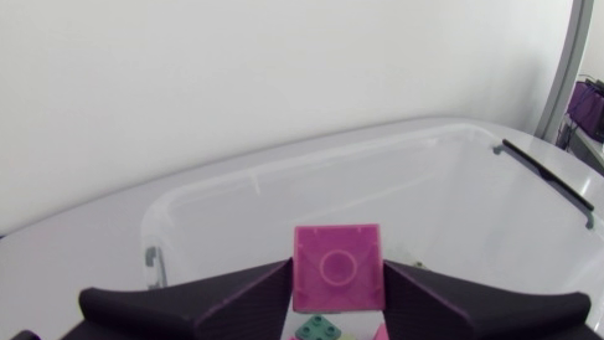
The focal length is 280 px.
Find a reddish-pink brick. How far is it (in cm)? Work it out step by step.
Location: (337, 263)
Edge pixels: (336, 224), (338, 311)
Span in pixels = sqrt((338 - 336)^2 + (311 - 224)^2) = 87 px
Physical span: about 3.1 cm
Depth = focal length * physical span / span in pixels = 280 * 3.1 / 87 = 10.0 cm
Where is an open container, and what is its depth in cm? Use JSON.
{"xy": [236, 195], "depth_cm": 15.7}
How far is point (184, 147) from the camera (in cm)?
43.0
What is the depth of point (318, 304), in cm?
9.3
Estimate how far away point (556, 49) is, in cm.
92.2
